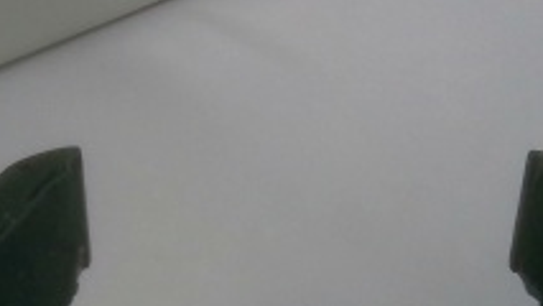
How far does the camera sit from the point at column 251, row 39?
approximately 36.7 centimetres
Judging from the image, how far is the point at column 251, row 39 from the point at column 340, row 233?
approximately 17.3 centimetres
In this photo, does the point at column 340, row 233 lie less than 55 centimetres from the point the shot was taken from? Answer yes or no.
yes
